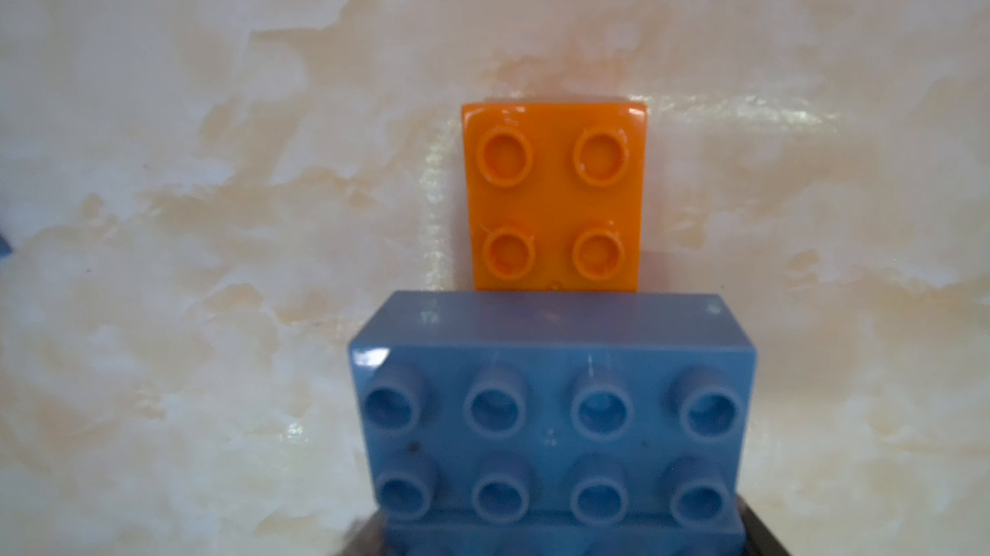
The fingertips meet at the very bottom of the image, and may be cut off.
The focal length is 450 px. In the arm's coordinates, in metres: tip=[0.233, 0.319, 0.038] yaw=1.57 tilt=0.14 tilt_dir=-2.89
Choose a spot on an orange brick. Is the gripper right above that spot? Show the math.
Orange brick: at (556, 194)
Spot straight below the gripper: (554, 530)
Offset right in the picture ~ 0.000 m
Offset up in the picture ~ 0.066 m
Picture right, in the arm's axes = (cos(yaw), sin(yaw)) = (cos(1.57), sin(1.57)) = (0.001, 1.000)
Picture up, in the arm's axes = (-sin(yaw), cos(yaw)) = (-1.000, 0.001)
Move = offset right * picture right + offset up * picture up = 0.000 * (0.001, 1.000) + 0.066 * (-1.000, 0.001) = (-0.066, 0.000) m
Target = tip + move = (0.233, 0.319) + (-0.066, 0.000) = (0.167, 0.319) m
Length of the move = sqrt((-0.066)**2 + 0.000**2) = 0.066 m
Lined up (within 0.02 m)? 0.066 >= 0.02, so no
